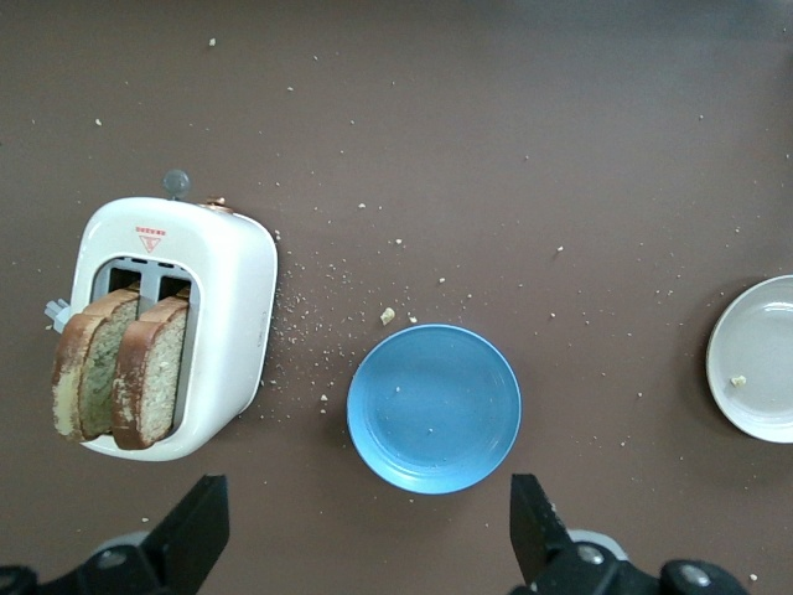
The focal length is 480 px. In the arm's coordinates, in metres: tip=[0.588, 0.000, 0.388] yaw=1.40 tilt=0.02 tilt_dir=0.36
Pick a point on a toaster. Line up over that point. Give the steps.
Toaster: at (169, 247)
Going straight down, the gripper lands at: (388, 320)
Gap right in the image: about -0.172 m
Gap up in the image: about 0.087 m
Image right, in the arm's axes = (cos(yaw), sin(yaw)) = (cos(1.40), sin(1.40)) = (0.170, 0.985)
Image up, in the arm's axes = (-sin(yaw), cos(yaw)) = (-0.985, 0.170)
Move = gap right * image right + gap up * image up = -0.172 * (0.170, 0.985) + 0.087 * (-0.985, 0.170) = (-0.115, -0.155) m
Target = tip + move = (0.588, 0.000) + (-0.115, -0.155) = (0.473, -0.155) m
Distance to move = sqrt((-0.115)^2 + (-0.155)^2) = 0.193 m
Lined up before moving (within 0.02 m)? 0.193 >= 0.02, so no
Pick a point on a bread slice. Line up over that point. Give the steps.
Bread slice: at (92, 335)
Going straight down, the gripper lands at: (388, 320)
Gap right in the image: about -0.201 m
Gap up in the image: about 0.026 m (measured in the arm's xy plane; from this camera angle, the point appears below the landing spot)
Image right, in the arm's axes = (cos(yaw), sin(yaw)) = (cos(1.40), sin(1.40)) = (0.170, 0.985)
Image up, in the arm's axes = (-sin(yaw), cos(yaw)) = (-0.985, 0.170)
Move = gap right * image right + gap up * image up = -0.201 * (0.170, 0.985) + 0.026 * (-0.985, 0.170) = (-0.060, -0.194) m
Target = tip + move = (0.588, 0.000) + (-0.060, -0.194) = (0.528, -0.194) m
Distance to move = sqrt((-0.060)^2 + (-0.194)^2) = 0.203 m
Lined up before moving (within 0.02 m)? 0.203 >= 0.02, so no
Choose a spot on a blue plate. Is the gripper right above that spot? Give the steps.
Blue plate: at (434, 402)
Going straight down, the gripper lands at: (388, 320)
Gap right in the image: about 0.051 m
Gap up in the image: about -0.097 m
Image right, in the arm's axes = (cos(yaw), sin(yaw)) = (cos(1.40), sin(1.40)) = (0.170, 0.985)
Image up, in the arm's axes = (-sin(yaw), cos(yaw)) = (-0.985, 0.170)
Move = gap right * image right + gap up * image up = 0.051 * (0.170, 0.985) + (-0.097) * (-0.985, 0.170) = (0.104, 0.034) m
Target = tip + move = (0.588, 0.000) + (0.104, 0.034) = (0.692, 0.034) m
Distance to move = sqrt(0.104^2 + 0.034^2) = 0.109 m
Lined up (within 0.02 m)? 0.109 >= 0.02, so no
